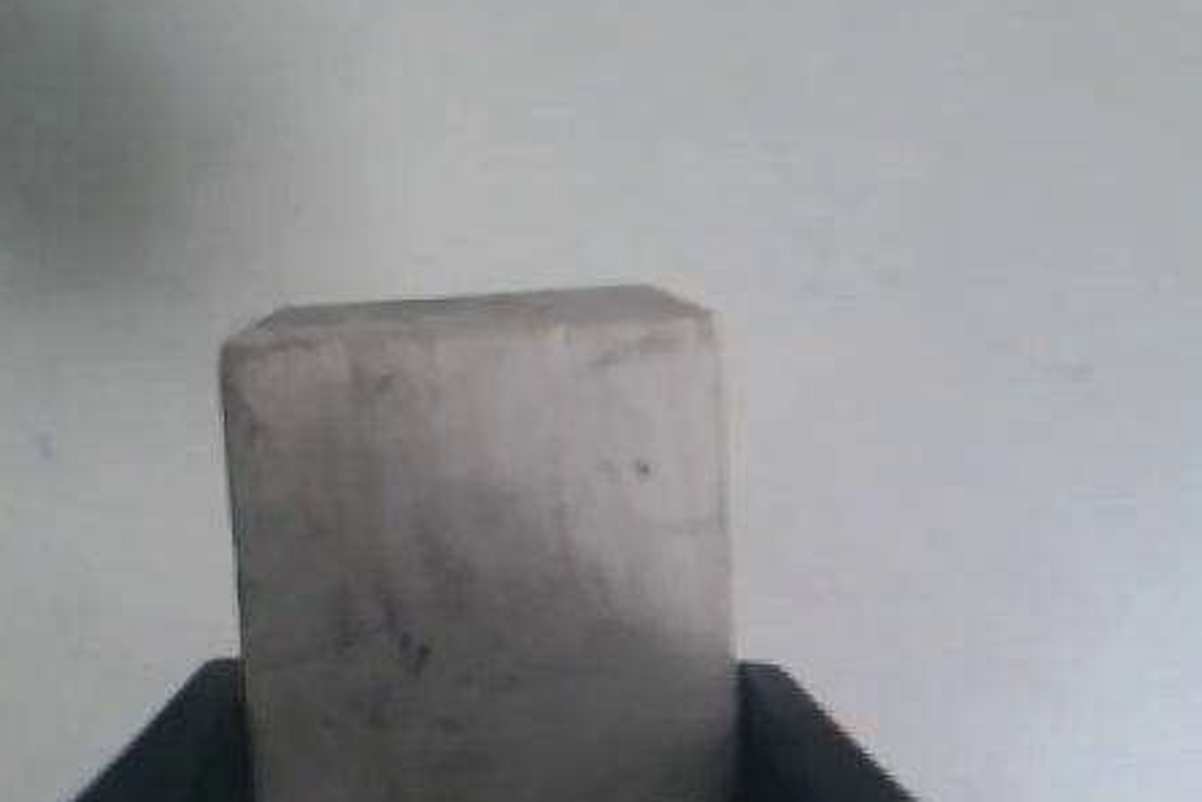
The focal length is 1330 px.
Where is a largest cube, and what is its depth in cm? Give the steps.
Pixel: (479, 522)
Opposite edges: (238, 577), (729, 542)
Apparent size = sqrt((729 - 238)**2 + (577 - 542)**2) = 492 px
Real size ~ 3.6 cm
Depth = focal length * real size / apparent size = 1330 * 3.6 / 492 = 9.7 cm
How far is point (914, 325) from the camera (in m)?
0.189
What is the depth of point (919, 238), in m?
0.186
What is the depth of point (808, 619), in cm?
19.7
